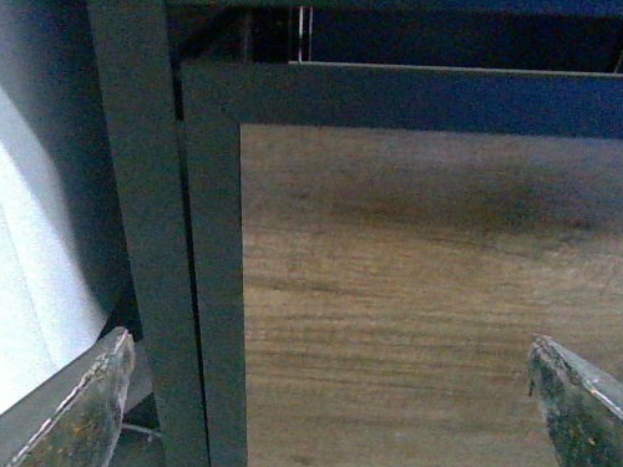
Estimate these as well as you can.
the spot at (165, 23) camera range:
18.9 centimetres
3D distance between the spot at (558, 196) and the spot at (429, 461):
21.2 centimetres
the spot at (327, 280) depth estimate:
26.9 centimetres
